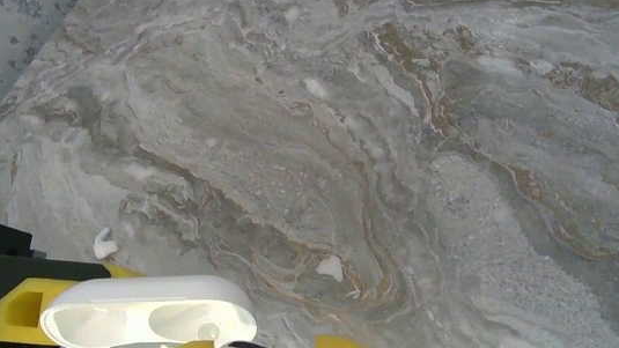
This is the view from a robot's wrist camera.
Ignoring the half of the frame that the lid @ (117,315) is missing from, which half remains to look at, right or left?

left

The lid would linger in the frame longest under a pan in which direction, right or left?

left

